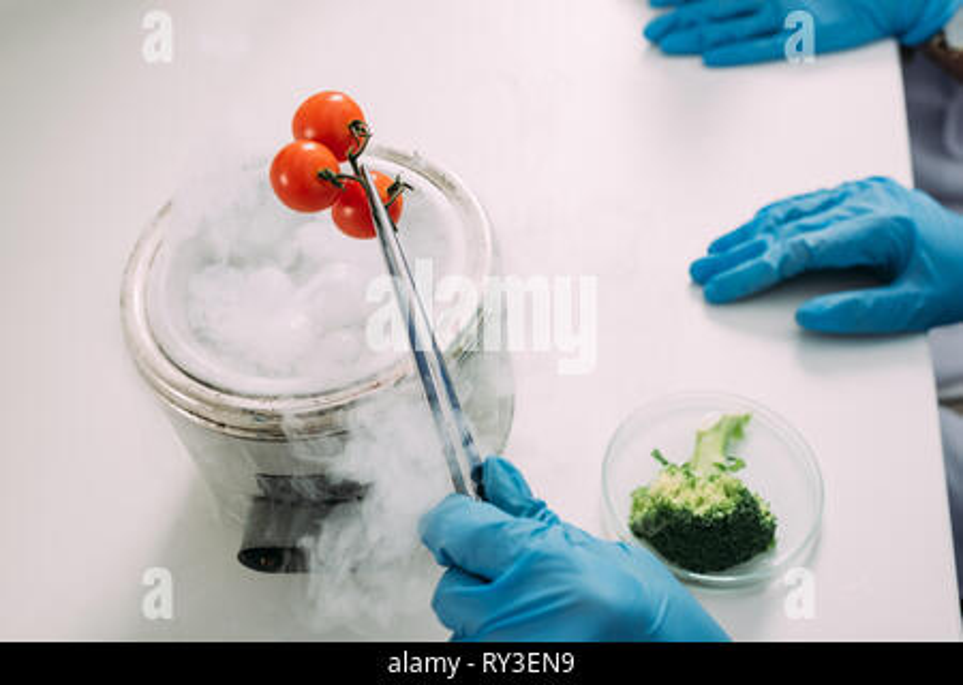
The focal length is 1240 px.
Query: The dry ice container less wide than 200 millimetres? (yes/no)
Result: Yes
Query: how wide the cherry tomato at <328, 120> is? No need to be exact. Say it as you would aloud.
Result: Twenty-eight millimetres
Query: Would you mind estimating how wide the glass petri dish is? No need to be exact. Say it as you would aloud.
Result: One hundred five millimetres
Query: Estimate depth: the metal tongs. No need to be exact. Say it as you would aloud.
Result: Four hundred ninety-one millimetres
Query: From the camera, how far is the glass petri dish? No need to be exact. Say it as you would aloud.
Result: Five hundred eighty-seven millimetres
